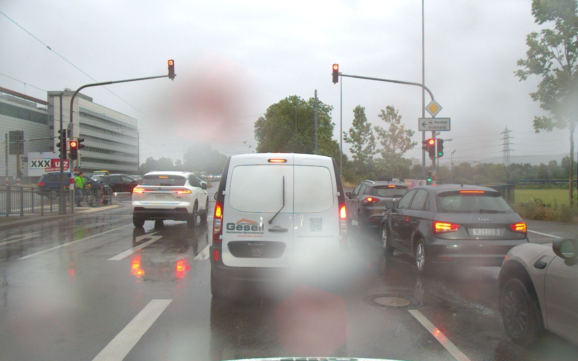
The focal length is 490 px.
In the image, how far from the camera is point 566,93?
54.2 feet

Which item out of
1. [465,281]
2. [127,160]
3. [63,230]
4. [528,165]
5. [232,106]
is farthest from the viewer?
[528,165]

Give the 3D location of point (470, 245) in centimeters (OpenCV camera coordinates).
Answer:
(262, 96, 722)

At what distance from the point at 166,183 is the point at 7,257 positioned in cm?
577

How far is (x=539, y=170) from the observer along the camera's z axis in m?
22.0

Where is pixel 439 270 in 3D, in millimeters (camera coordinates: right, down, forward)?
(2217, 1345, 7390)

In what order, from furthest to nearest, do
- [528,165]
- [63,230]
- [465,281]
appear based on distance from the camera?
[528,165]
[63,230]
[465,281]

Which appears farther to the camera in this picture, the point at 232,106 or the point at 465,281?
the point at 465,281

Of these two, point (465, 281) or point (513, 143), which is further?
point (513, 143)

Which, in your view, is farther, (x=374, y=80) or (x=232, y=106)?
(x=374, y=80)

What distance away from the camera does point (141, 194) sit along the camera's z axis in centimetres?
1408

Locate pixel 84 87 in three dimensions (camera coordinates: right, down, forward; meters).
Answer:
(-9.79, -4.01, 22.72)

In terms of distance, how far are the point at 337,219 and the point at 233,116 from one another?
5.59 ft

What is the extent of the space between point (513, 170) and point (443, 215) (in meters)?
16.8

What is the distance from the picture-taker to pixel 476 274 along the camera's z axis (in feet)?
23.7

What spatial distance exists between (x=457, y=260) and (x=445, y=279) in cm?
34

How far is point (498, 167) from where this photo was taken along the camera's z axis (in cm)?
2248

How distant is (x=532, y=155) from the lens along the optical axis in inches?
863

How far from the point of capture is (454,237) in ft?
24.0

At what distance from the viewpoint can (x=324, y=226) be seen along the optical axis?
19.1 ft

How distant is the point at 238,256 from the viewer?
5.63m

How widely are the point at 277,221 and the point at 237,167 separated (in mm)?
786

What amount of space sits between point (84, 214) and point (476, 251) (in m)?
16.5
